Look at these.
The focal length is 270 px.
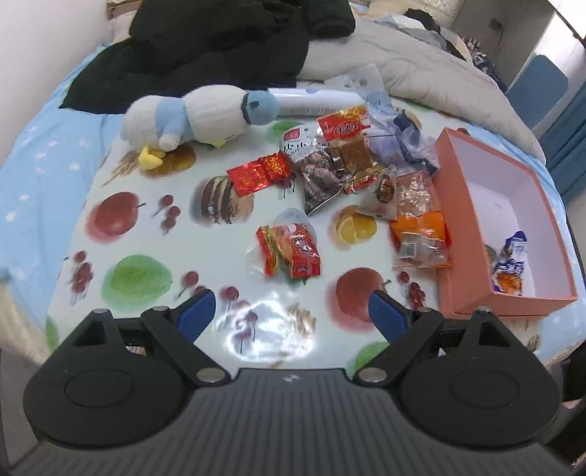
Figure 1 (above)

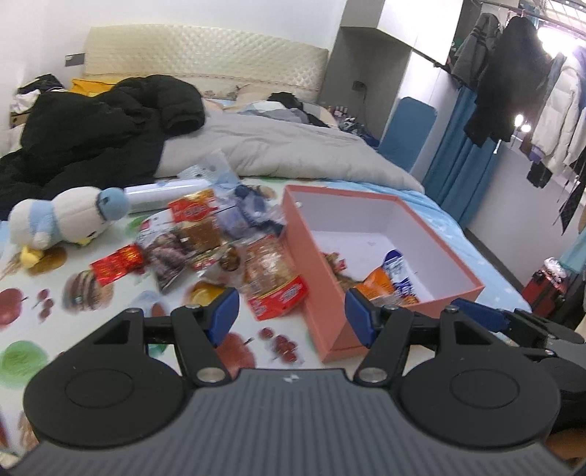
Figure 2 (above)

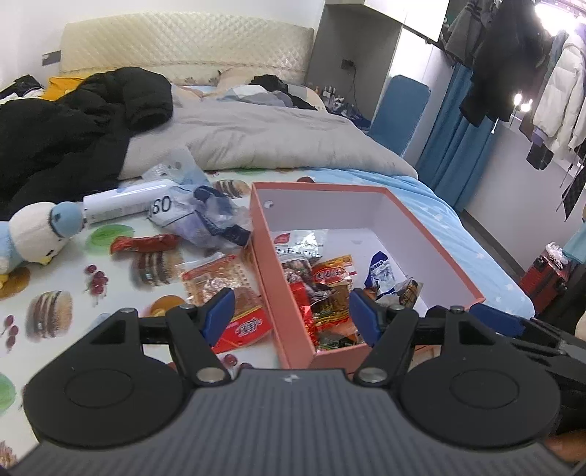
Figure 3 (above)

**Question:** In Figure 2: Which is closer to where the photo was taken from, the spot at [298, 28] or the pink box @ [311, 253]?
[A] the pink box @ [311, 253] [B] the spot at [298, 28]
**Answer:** A

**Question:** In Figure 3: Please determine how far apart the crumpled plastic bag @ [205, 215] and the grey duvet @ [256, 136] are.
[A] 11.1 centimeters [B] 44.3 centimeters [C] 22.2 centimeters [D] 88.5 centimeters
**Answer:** B

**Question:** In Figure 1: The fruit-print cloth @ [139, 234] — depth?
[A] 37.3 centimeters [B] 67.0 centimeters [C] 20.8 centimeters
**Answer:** A

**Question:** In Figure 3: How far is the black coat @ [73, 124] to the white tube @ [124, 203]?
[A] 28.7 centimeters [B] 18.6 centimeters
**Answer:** A

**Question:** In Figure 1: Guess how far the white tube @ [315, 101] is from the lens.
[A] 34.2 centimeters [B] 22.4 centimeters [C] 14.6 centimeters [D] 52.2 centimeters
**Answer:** D

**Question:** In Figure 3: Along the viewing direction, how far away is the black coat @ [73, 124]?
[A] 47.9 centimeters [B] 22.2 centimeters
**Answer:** A

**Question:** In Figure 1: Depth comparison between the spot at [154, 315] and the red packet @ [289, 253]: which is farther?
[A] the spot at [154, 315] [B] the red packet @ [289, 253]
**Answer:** B

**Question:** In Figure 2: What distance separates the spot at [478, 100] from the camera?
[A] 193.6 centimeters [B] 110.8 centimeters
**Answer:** B

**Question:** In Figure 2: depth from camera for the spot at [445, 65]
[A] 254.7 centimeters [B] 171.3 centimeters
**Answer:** B

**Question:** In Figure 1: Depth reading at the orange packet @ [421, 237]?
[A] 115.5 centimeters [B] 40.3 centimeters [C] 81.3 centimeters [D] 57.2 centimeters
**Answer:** B

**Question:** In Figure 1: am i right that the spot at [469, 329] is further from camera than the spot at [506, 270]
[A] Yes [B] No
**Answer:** B

